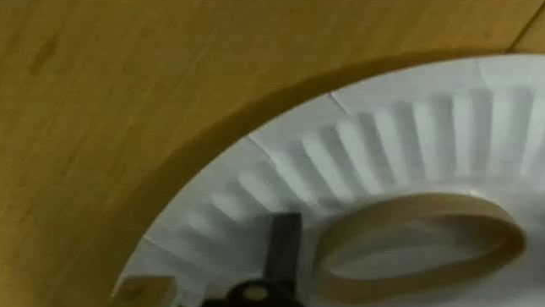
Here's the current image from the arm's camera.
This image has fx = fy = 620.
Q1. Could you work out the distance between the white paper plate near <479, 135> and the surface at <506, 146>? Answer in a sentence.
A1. It's about 0.7 centimetres.

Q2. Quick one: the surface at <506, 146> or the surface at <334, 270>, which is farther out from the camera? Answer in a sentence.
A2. The surface at <334, 270>, it's more distant.

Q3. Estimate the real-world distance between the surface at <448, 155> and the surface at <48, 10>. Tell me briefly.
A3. Around 10.6 centimetres.

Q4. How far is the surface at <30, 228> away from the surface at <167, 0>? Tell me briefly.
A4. 8.0 centimetres or so.

